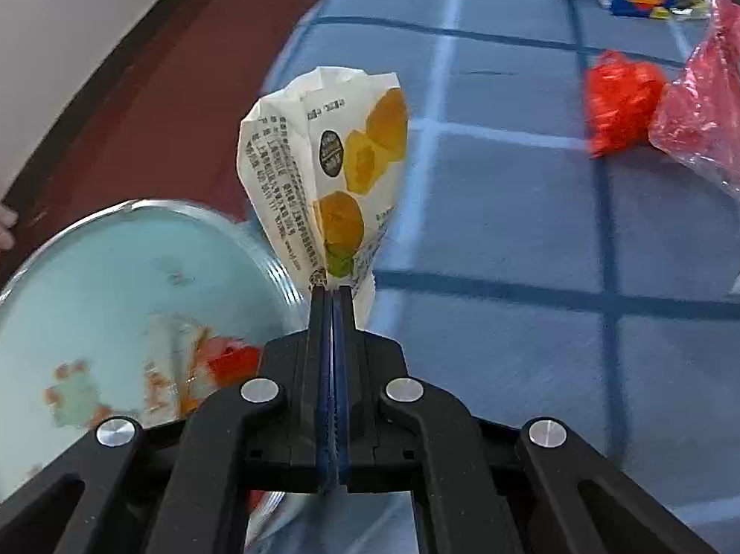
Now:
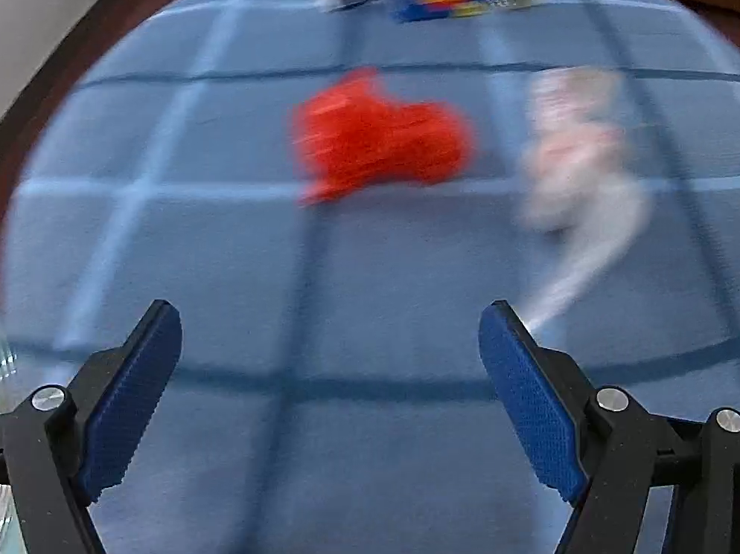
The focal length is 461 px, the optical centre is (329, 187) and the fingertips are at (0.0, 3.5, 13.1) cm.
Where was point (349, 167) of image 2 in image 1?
[623, 130]
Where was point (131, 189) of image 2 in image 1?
[421, 124]
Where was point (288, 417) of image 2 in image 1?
[616, 328]
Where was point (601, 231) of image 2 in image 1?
out of view
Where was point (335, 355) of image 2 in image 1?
[636, 280]
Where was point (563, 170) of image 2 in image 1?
out of view
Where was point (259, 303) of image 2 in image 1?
[570, 236]
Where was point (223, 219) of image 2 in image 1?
[520, 161]
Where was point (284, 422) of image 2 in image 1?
[614, 332]
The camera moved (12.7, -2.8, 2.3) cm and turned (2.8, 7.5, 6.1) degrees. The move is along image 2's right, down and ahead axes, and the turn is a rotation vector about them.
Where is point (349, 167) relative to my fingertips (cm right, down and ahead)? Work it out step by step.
Match in image 1: (623, 130)
Lens distortion: too large to triangulate
Depth by eye ≈ 21.8 cm
Right of the camera = (x − centre x) × depth ÷ focal length = (349 − 329) × 21.8 ÷ 461 = 0.9 cm
Down from the camera = (y − centre y) × depth ÷ focal length = (167 − 187) × 21.8 ÷ 461 = -0.9 cm
From the fingertips = (right, down, depth) − fingertips = (0.9, -0.9, 21.8) − (0.0, 3.5, 13.1) = (0.9, -4.4, 8.7) cm
Between the fingers? no
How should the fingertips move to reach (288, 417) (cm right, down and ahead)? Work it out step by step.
Match in image 1: (616, 328)
Lens distortion: too large to triangulate
Depth by eye ≈ 16.0 cm
Right of the camera ≈ -1.6 cm
Down from the camera ≈ 8.8 cm
From the fingertips = (right, down, depth) − fingertips = (-1.6, 8.8, 16.0) − (0.0, 3.5, 13.1) = (-1.6, 5.3, 2.9) cm
Between the fingers? no
